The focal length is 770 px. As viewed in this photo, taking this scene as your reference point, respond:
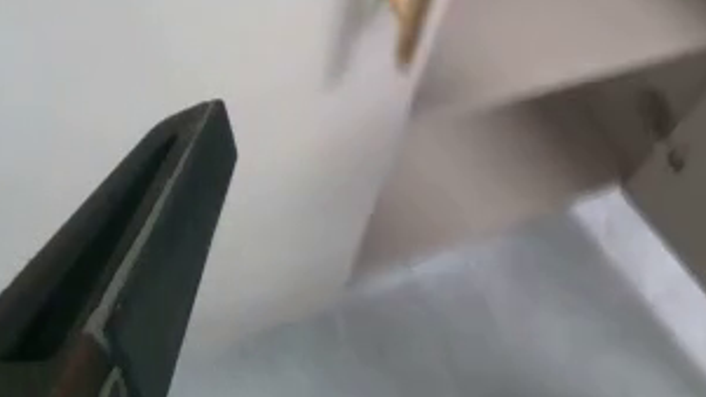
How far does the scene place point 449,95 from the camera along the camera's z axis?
55.4cm

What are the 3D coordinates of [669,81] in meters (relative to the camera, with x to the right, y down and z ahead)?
(0.330, -0.122, 0.756)

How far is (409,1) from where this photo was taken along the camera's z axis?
1.051 ft

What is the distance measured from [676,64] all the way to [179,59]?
58.3 centimetres

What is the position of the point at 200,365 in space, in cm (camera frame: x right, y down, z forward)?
(-15.4, 17.1, 83.0)

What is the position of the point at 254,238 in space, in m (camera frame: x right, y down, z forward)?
(-0.066, 0.027, 0.545)

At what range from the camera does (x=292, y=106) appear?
397 millimetres

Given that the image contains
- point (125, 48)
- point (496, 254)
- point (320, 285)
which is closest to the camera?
point (125, 48)

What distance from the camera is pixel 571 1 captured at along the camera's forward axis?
2.033ft

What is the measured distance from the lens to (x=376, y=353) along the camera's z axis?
867 mm

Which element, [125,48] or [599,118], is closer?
[125,48]

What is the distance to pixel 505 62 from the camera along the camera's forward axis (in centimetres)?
57.7

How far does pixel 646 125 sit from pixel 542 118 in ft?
0.43

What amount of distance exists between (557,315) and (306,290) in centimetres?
36.8

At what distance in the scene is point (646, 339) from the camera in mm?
924

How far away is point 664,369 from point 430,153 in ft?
1.31

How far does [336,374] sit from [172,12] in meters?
0.62

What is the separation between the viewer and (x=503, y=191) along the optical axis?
0.85 meters

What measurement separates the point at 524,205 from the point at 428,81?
33.3cm

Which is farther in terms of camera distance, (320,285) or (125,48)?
(320,285)

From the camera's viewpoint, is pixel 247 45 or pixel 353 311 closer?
pixel 247 45

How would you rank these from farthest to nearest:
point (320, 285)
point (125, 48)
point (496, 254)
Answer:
point (496, 254), point (320, 285), point (125, 48)

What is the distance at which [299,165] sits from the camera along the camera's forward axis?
467 mm
